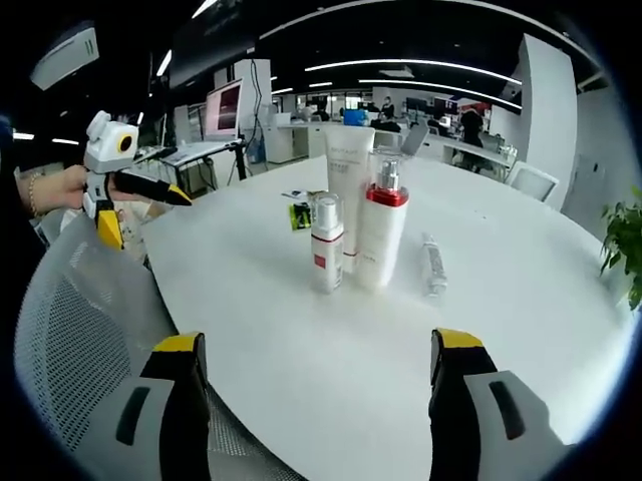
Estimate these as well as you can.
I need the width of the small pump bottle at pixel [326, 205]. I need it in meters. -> 0.032m
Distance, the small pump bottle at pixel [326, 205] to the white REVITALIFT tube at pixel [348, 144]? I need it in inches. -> 2.9in
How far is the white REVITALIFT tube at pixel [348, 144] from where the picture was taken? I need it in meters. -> 0.204m
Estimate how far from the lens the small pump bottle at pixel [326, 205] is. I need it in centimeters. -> 19.7cm
